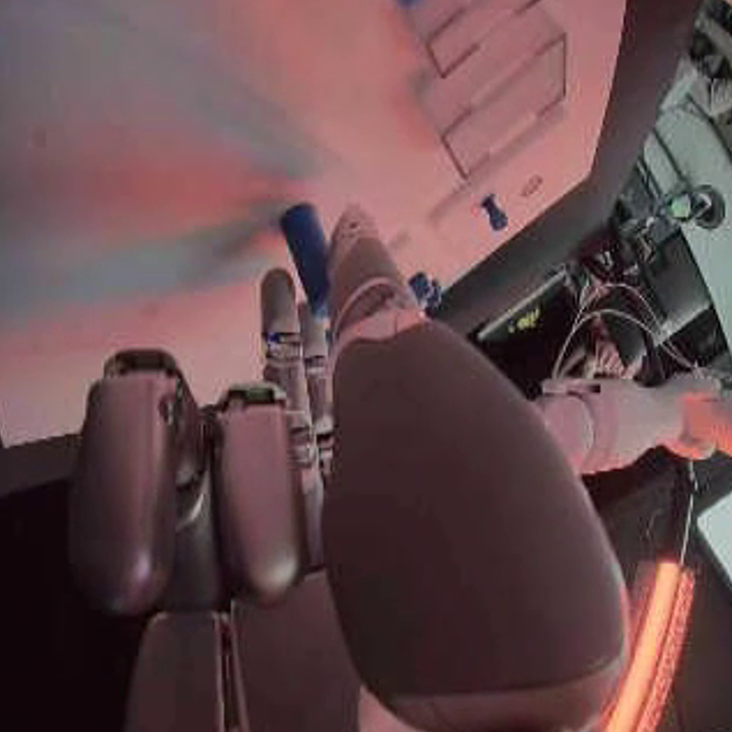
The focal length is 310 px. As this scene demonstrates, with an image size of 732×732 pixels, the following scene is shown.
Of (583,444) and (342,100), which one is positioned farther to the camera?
(583,444)

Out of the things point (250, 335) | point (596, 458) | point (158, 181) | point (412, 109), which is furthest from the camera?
point (596, 458)

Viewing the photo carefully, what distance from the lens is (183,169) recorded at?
0.086 meters

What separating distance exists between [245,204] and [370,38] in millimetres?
69

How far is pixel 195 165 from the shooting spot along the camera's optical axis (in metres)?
0.088

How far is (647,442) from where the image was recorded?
13.46 inches

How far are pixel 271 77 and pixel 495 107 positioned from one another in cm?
9.6

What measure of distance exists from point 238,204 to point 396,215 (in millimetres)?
98

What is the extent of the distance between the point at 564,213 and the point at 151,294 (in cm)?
43.5

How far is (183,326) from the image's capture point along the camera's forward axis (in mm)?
151

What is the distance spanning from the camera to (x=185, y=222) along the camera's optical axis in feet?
0.339

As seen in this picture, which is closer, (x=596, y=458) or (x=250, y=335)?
(x=250, y=335)

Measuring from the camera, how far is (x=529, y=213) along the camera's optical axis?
275mm

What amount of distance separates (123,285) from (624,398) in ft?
1.741

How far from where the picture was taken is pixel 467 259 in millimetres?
302

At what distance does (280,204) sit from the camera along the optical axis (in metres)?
0.125

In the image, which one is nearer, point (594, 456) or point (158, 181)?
point (158, 181)

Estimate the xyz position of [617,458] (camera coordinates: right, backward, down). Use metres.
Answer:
(0.347, -0.333, 0.101)

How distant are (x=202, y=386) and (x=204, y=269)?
0.111m

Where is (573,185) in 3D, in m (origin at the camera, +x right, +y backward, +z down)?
(0.222, -0.268, -0.160)

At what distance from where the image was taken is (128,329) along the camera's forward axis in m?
0.124

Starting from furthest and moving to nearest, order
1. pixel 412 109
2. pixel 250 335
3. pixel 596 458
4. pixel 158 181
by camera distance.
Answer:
pixel 596 458
pixel 250 335
pixel 412 109
pixel 158 181

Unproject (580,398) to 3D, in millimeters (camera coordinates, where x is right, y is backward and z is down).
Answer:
(290, -357, 34)
